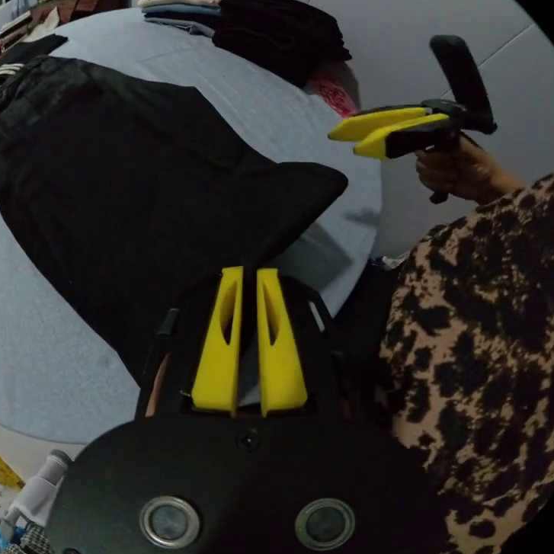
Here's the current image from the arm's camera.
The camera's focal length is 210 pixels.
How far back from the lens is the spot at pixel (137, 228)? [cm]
19.2
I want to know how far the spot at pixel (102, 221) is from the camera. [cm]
17.5
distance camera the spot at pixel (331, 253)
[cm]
31.4
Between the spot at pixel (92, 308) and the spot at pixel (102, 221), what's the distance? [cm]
9.3
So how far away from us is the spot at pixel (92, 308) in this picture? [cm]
16.1
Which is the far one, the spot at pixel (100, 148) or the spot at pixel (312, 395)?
spot at pixel (100, 148)
